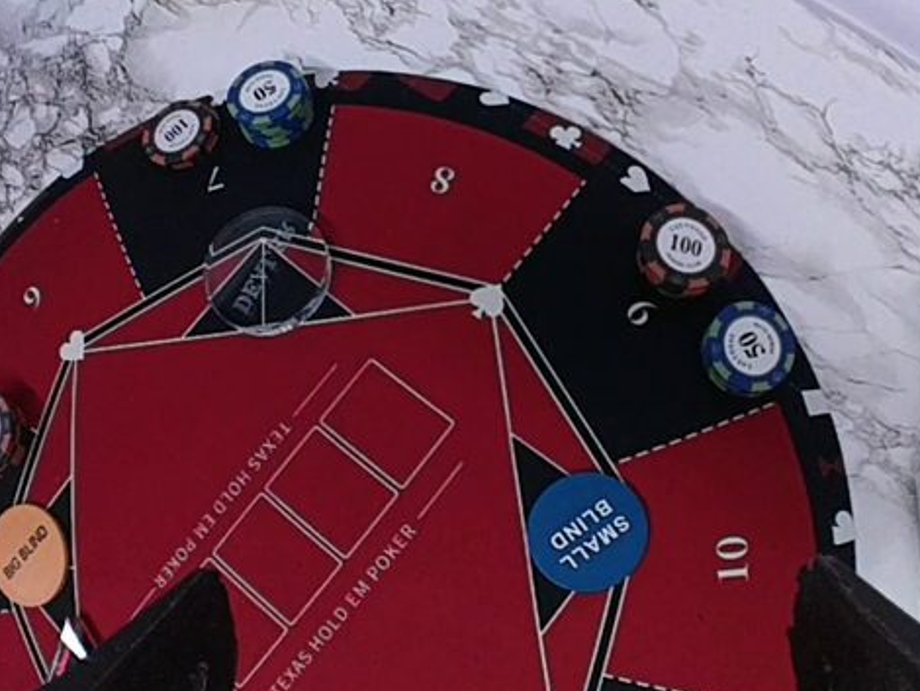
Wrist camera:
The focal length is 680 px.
the blue disc at [588, 521] horizontal offset from tool tip (cm; use signs: + is right): 3.1
distance from fingertips to the orange disc at [26, 541] (cm): 27.6
